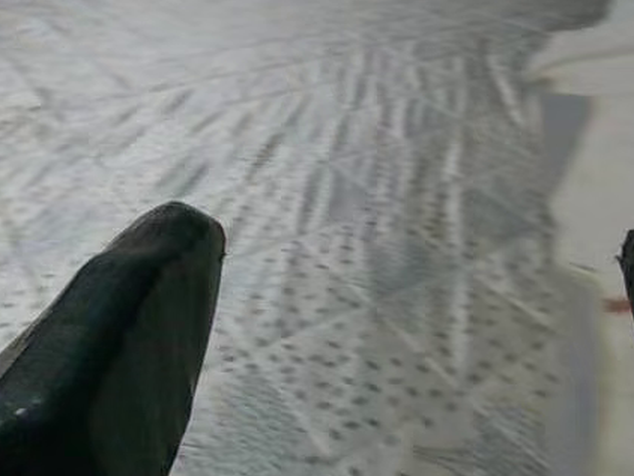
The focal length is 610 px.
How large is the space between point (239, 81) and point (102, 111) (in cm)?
17.4

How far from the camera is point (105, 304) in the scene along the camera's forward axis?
6.9cm

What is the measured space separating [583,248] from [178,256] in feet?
1.099

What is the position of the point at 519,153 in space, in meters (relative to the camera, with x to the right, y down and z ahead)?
(0.218, -0.091, 0.635)

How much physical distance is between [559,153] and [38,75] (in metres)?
0.696

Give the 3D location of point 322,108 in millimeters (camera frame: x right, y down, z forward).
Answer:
(8, -158, 739)

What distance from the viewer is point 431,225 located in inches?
20.99

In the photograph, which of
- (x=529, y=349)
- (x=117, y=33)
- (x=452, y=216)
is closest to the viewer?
(x=529, y=349)

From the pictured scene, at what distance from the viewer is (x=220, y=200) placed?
572mm

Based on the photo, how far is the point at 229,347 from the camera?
16.55 inches

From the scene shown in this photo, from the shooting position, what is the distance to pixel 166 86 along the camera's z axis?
2.647ft

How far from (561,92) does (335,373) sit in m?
0.333

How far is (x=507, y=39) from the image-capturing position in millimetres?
936

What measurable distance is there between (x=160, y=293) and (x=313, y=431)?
307 mm

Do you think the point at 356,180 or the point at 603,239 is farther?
the point at 356,180

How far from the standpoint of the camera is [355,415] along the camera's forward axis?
1.215 feet

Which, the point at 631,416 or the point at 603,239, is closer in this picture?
the point at 631,416

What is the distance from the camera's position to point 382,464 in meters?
0.343

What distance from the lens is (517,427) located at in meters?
0.358

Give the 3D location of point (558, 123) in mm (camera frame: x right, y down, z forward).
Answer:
(211, -100, 510)

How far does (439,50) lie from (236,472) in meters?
0.732

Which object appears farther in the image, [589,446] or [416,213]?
[416,213]

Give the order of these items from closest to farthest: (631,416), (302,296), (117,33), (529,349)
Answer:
(631,416), (529,349), (302,296), (117,33)
